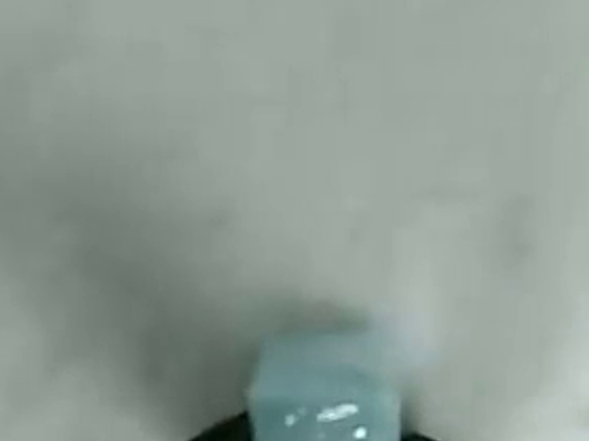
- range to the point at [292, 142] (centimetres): 12.5
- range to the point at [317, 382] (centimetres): 12.1
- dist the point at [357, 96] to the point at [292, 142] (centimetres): 1.0
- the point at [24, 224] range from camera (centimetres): 12.9
